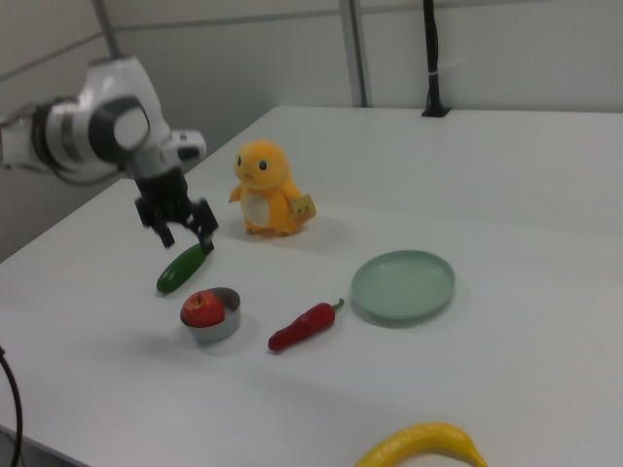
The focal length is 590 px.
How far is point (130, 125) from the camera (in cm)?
80.8
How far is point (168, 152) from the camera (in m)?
0.900
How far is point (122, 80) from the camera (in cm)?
82.2
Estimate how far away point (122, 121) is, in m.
0.792
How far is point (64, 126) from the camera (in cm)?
78.1
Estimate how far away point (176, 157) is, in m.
0.910
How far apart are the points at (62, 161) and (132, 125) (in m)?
0.107
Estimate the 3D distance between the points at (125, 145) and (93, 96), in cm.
7.6
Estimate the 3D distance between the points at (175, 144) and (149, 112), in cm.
6.3
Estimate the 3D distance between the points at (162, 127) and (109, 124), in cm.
12.5
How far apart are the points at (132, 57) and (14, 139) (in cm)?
19.7
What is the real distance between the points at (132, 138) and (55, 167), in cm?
11.9
